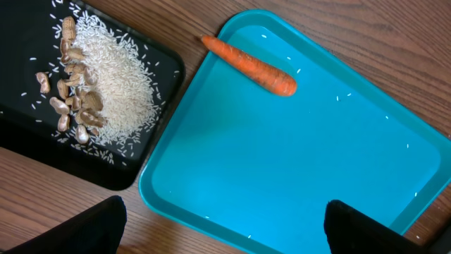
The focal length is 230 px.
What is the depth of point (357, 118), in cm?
32.4
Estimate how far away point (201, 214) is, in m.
0.34
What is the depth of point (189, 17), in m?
0.27
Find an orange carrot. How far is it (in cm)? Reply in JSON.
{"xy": [270, 77], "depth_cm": 27.0}
